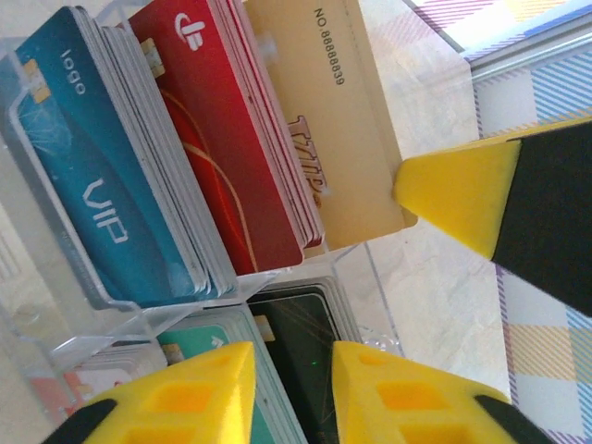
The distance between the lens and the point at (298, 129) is 12.4 centimeters.
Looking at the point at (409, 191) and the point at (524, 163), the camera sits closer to the point at (524, 163).
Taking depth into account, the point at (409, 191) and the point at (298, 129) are 4.3 centimeters apart.
